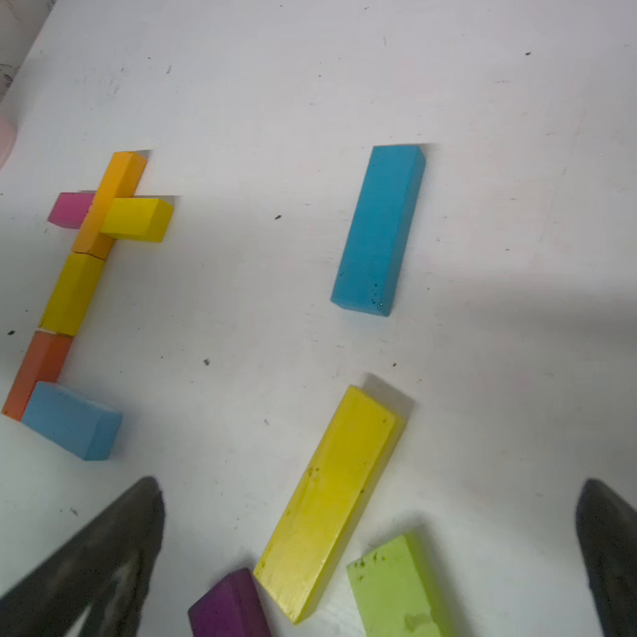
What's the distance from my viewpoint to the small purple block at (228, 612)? about 188 millimetres
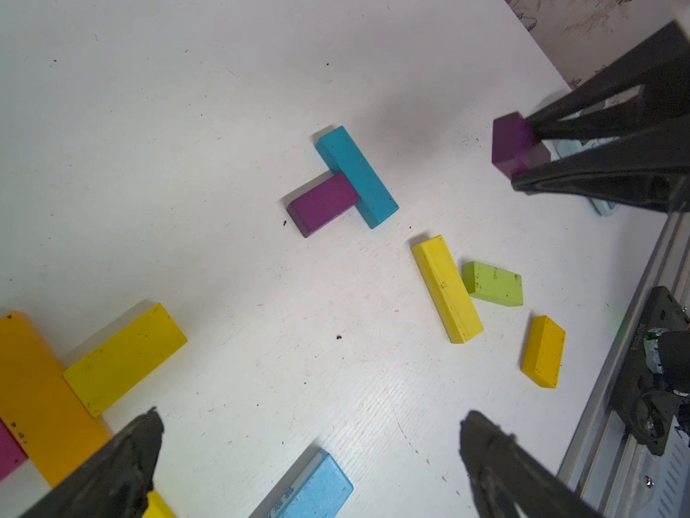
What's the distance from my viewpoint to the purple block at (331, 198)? about 260 millimetres
